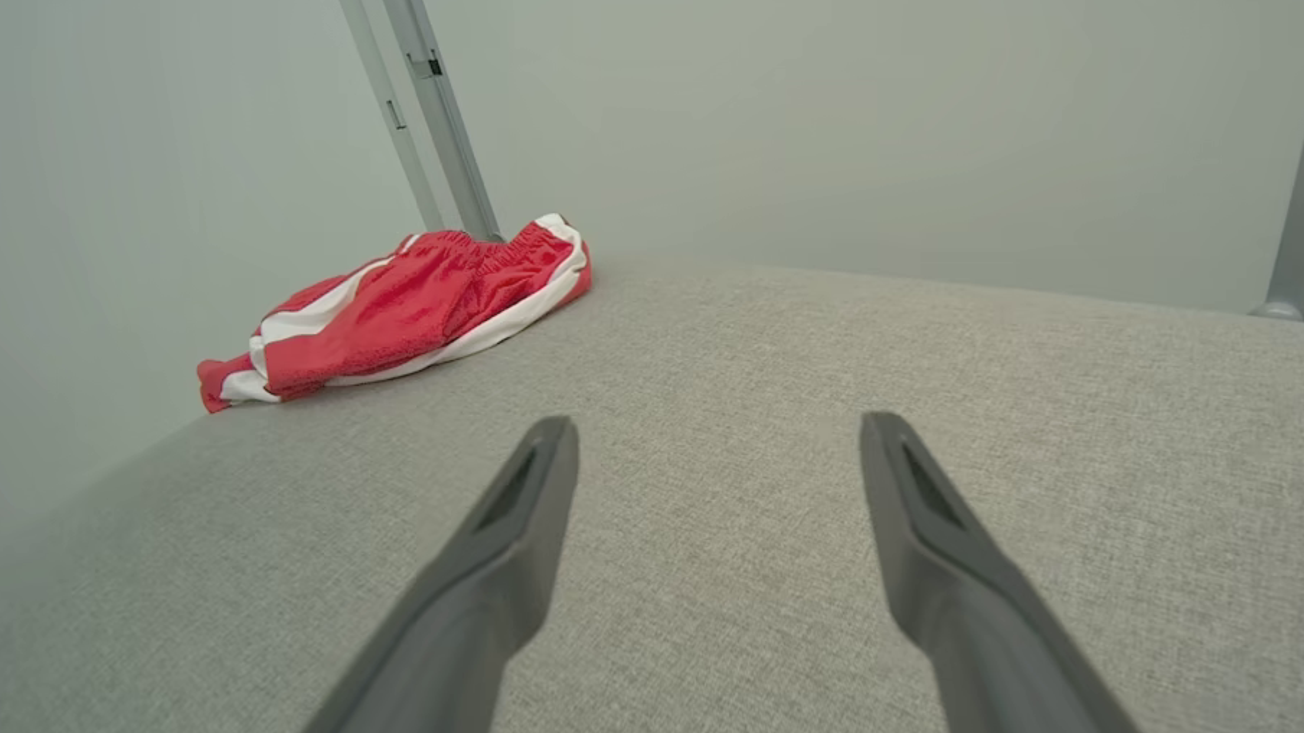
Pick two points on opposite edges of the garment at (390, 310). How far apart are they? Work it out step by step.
True size ≈ 27.0 cm
Opposite edges: (197, 371), (586, 249)
Apparent size = √((586 − 197)² + (371 − 249)²) = 408 px
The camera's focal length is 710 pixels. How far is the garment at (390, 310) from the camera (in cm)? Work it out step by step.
Depth = focal length × true size ÷ apparent size = 710 × 27.0 ÷ 408 = 47.0 cm
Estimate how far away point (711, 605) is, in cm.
23.4
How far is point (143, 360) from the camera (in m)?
0.726
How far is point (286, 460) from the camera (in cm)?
37.7
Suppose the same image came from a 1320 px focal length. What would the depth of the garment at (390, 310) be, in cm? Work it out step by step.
Depth = focal length × true size ÷ apparent size = 1320 × 27.0 ÷ 408 = 87.4 cm
